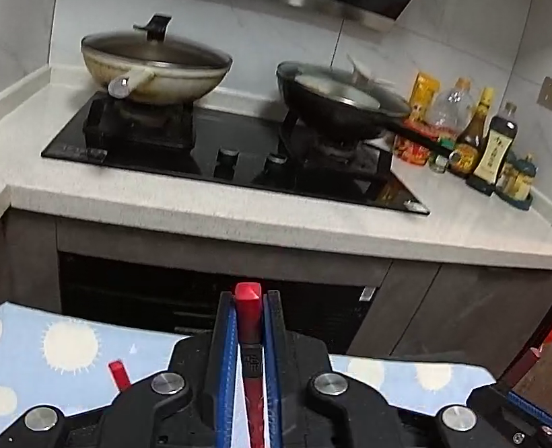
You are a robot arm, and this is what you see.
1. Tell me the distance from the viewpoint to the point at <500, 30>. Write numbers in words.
One hundred thirteen centimetres
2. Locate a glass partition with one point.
Not in the image
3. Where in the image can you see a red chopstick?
<250, 363>
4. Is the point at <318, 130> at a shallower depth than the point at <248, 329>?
No
